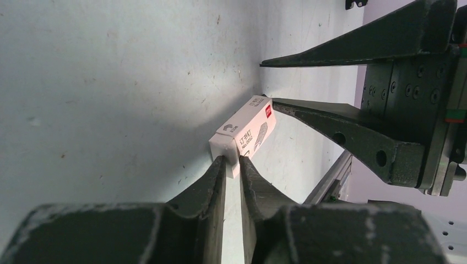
Can you tell how far the small white staple box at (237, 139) is from the camera? Round it. Reply in plain English.
Answer:
The small white staple box sits about 15 centimeters away.
